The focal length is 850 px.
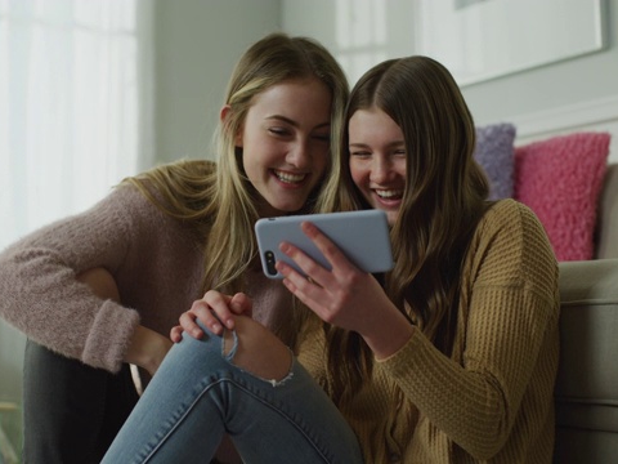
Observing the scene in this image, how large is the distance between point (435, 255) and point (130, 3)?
7.88 ft

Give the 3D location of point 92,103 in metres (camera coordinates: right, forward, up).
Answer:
(-0.79, 3.10, 0.47)

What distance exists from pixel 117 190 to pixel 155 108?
185 cm

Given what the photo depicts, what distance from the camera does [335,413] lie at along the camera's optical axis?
3.70 ft

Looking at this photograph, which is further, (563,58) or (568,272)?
(563,58)

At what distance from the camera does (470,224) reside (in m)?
1.16

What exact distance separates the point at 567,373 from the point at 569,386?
17 millimetres

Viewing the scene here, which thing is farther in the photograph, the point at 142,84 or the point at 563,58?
the point at 142,84

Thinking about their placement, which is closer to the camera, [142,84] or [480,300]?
[480,300]

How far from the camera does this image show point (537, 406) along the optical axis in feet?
3.54

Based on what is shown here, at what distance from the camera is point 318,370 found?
130cm

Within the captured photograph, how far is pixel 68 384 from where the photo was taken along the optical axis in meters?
1.34

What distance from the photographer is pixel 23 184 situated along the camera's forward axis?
2921mm

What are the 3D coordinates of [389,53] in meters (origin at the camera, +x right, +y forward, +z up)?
(0.28, 3.00, 0.62)

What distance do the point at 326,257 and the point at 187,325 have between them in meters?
0.24

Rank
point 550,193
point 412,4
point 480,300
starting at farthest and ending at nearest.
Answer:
1. point 412,4
2. point 550,193
3. point 480,300

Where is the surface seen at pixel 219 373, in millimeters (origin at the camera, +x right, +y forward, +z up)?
(-110, 1045, -173)

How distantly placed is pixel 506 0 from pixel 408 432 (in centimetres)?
171

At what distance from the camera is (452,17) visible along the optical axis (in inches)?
106

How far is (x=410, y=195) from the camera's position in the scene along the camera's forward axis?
115 cm

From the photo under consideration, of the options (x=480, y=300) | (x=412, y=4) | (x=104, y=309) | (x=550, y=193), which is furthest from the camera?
(x=412, y=4)

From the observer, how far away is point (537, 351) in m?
1.04

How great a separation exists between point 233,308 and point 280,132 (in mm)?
413
